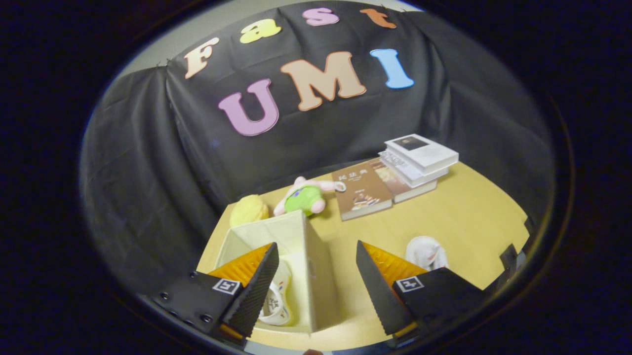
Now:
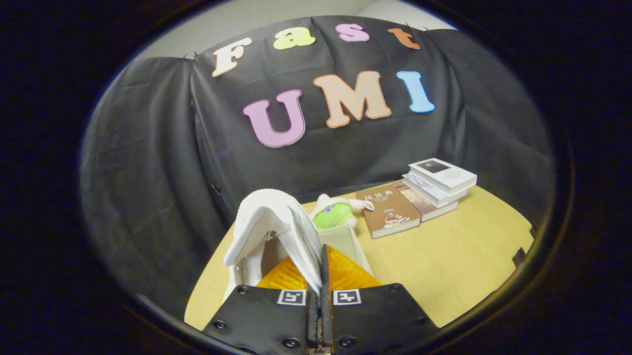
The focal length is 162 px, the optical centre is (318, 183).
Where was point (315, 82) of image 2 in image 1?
[282, 69]
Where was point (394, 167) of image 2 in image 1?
[375, 144]
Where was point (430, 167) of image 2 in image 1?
[407, 144]
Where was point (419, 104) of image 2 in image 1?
[397, 80]
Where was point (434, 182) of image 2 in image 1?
[409, 160]
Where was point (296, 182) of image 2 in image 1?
[276, 166]
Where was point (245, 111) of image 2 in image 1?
[220, 106]
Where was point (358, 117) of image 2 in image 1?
[331, 98]
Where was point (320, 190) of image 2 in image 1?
[302, 171]
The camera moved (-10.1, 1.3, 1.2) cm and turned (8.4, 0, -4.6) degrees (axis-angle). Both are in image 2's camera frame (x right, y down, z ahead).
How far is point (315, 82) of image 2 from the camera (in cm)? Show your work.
In image 1: (282, 69)
Lens distortion: too large to triangulate
Estimated depth ≈ 60.2 cm
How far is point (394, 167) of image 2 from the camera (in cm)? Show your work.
In image 1: (375, 144)
Lens distortion: too large to triangulate
Estimated depth ≈ 77.4 cm
